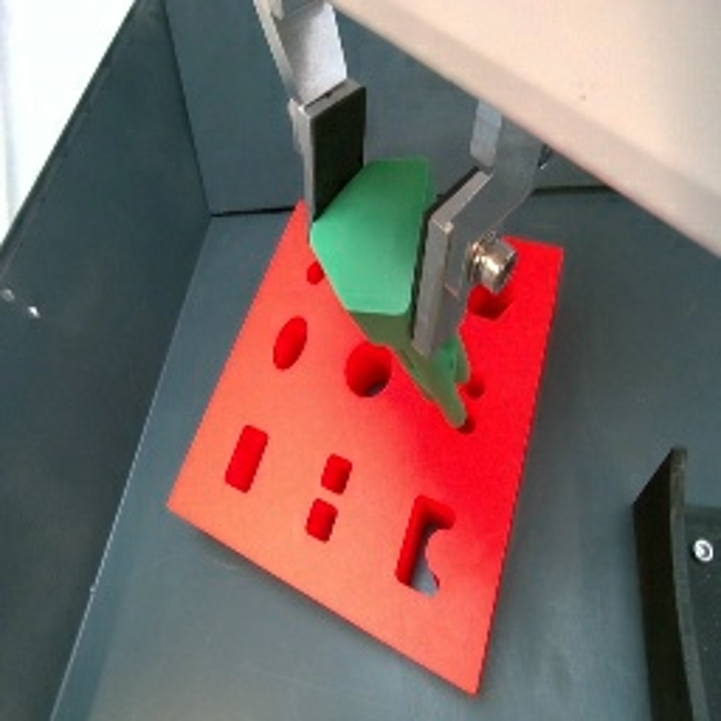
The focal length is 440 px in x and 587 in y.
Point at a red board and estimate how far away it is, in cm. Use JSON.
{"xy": [314, 454], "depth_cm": 30.8}
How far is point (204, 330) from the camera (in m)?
0.449
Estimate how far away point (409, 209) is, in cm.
13.6
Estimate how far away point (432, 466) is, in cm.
28.2
